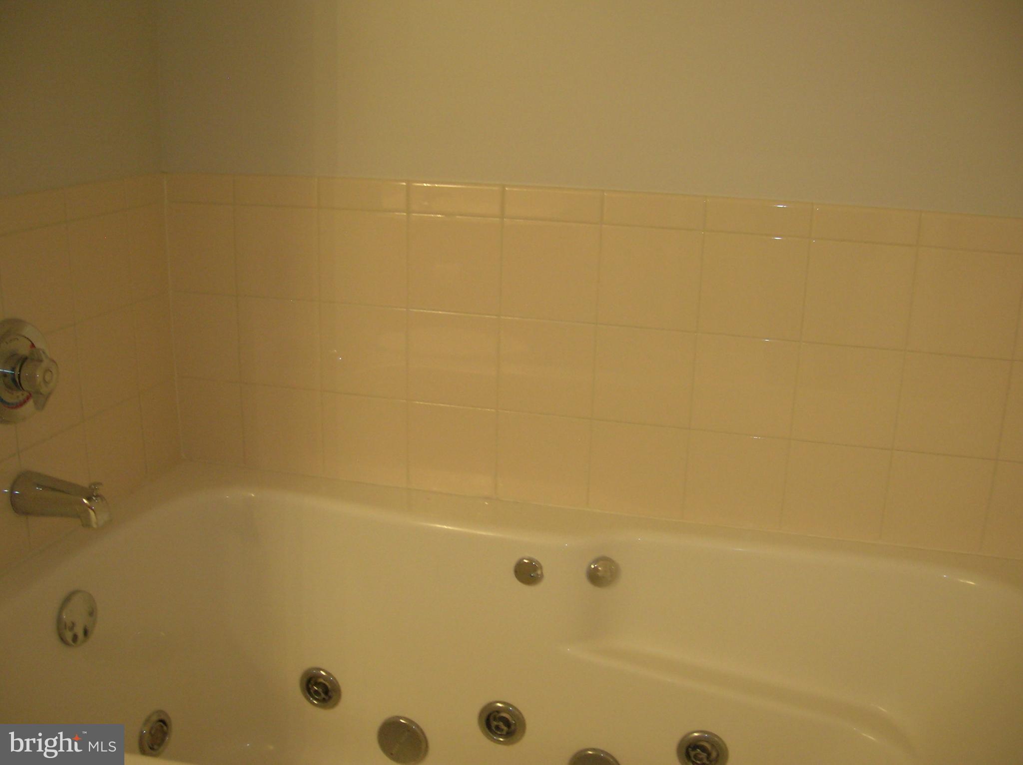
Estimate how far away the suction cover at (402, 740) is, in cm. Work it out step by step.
Opposite edges: (376, 740), (428, 740)
Physical span ≈ 8.4 cm
Apparent span = 428 − 376 = 52 px
Focal length ≈ 1000 px
Depth = focal length × physical span / apparent span = 1000 × 8.4 / 52 = 161.5 cm
